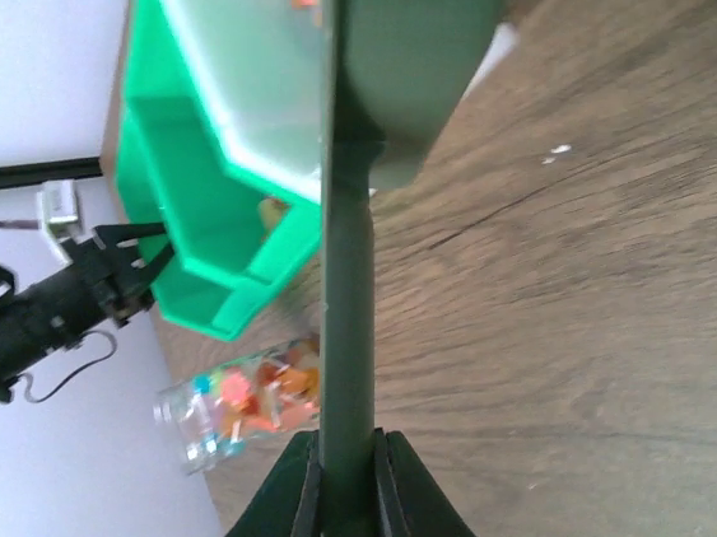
Question: How far from the camera would you say the spot at <106, 149> is? [cm]
Answer: 82.5 cm.

Question: Give the depth of the spot at <592, 10> relative to the camera. [cm]
Answer: 17.3 cm.

Question: what is distance of the spot at <685, 307> to the camera
[cm]
Answer: 17.1 cm.

